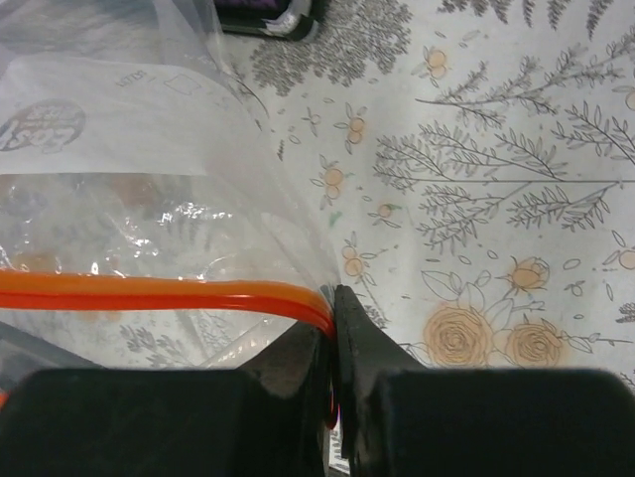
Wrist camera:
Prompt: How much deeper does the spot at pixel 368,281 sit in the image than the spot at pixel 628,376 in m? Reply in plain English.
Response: Subtracting the depth of the spot at pixel 628,376 from that of the spot at pixel 368,281 gives 0.071 metres.

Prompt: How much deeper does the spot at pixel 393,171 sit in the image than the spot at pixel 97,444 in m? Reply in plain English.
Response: Subtracting the depth of the spot at pixel 97,444 from that of the spot at pixel 393,171 gives 0.233 metres.

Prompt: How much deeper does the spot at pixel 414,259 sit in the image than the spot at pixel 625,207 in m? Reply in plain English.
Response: Subtracting the depth of the spot at pixel 625,207 from that of the spot at pixel 414,259 gives 0.056 metres.

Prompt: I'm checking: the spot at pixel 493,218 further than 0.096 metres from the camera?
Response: Yep.

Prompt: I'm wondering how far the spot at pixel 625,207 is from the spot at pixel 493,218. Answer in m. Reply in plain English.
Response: The 3D distance between the spot at pixel 493,218 and the spot at pixel 625,207 comes to 0.062 metres.

